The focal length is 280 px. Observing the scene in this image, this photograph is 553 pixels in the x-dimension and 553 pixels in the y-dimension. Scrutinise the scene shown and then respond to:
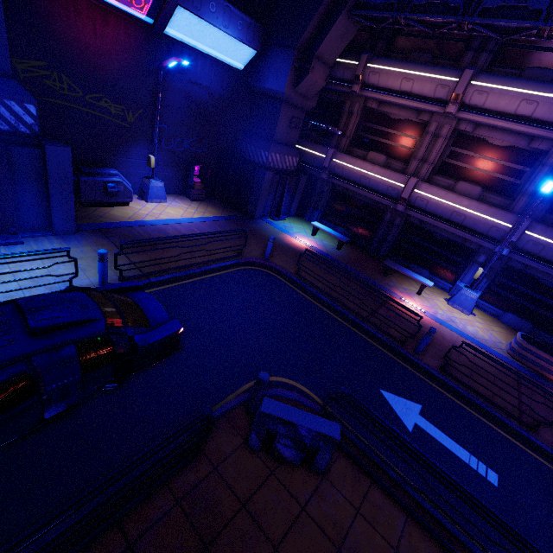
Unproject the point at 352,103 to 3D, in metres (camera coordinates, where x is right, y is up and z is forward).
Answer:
(4.33, 9.91, 15.82)

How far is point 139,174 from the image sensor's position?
1384 centimetres

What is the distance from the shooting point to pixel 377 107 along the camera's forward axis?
1534cm

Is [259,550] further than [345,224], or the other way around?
[345,224]

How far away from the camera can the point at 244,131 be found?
1717 cm

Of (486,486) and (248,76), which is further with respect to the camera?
(248,76)

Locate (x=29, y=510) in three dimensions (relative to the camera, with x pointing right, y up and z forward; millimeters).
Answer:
(-3342, -3167, 3746)

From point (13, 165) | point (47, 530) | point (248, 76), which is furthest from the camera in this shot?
point (248, 76)

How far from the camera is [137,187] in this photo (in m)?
14.1

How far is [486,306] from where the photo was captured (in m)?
14.0

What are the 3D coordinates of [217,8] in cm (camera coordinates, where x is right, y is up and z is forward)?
(-248, 1123, 1158)

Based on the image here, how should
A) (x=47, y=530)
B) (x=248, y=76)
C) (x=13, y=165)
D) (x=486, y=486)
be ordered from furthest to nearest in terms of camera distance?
1. (x=248, y=76)
2. (x=13, y=165)
3. (x=486, y=486)
4. (x=47, y=530)

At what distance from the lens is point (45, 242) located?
858cm

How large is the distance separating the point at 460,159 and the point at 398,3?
23.3 ft

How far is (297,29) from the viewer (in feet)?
41.5

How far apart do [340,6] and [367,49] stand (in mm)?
3426

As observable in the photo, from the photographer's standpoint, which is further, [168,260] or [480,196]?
[480,196]

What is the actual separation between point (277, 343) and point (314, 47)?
1379 centimetres

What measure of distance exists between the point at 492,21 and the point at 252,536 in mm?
15545

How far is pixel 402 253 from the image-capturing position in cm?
1627

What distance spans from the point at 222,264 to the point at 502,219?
483 inches

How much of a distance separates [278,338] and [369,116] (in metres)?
14.4

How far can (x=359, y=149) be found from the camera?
1647 centimetres
